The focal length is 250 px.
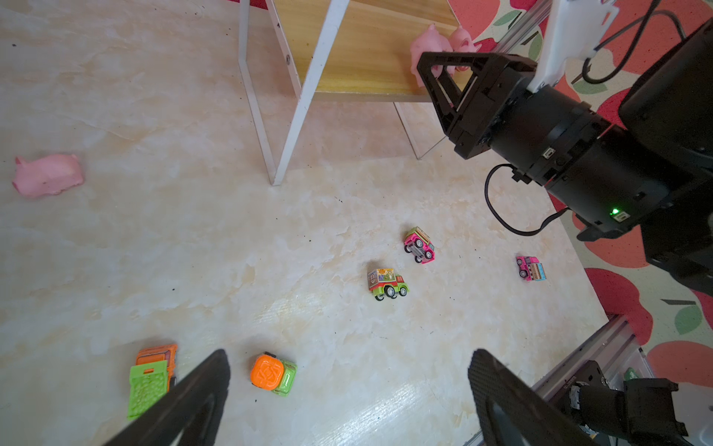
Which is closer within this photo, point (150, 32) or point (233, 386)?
point (233, 386)

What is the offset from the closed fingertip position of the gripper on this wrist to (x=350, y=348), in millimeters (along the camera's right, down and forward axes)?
(0, 104, 222)

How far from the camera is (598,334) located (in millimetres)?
538

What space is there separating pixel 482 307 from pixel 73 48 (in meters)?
0.663

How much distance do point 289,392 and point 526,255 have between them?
51.8 cm

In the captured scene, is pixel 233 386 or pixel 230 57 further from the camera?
pixel 230 57

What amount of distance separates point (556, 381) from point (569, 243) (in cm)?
32.2

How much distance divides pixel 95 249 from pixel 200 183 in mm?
114

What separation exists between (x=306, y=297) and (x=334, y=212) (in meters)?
0.120

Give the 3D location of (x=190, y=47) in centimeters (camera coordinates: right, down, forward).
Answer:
(-23.4, -23.1, 36.3)

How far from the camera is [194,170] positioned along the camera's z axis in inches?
12.20

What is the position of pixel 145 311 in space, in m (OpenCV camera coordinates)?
(-0.204, 0.087, 0.247)

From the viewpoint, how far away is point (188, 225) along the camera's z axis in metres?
0.287

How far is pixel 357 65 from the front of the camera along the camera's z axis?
250 mm

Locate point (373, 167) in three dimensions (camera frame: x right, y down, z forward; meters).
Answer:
(0.038, -0.080, 0.430)

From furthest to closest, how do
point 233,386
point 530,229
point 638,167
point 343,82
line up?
1. point 530,229
2. point 233,386
3. point 343,82
4. point 638,167

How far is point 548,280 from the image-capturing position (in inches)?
20.76

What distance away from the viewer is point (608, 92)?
1.868ft

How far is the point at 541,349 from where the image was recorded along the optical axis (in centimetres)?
45.3

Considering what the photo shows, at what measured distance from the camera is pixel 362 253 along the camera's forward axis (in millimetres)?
368

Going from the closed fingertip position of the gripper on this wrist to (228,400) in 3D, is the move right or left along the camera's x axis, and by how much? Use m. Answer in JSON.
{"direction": "left", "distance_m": 0.122}

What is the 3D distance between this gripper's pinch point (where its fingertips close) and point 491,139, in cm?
20.3

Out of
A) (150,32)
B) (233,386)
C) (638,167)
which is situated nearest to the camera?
(638,167)

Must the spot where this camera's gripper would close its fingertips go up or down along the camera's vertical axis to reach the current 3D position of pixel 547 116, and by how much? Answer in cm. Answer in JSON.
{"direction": "up", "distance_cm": 11.9}

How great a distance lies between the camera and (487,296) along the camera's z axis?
0.441 metres

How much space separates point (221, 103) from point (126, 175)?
14.7cm

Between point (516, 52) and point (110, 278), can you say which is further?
point (516, 52)
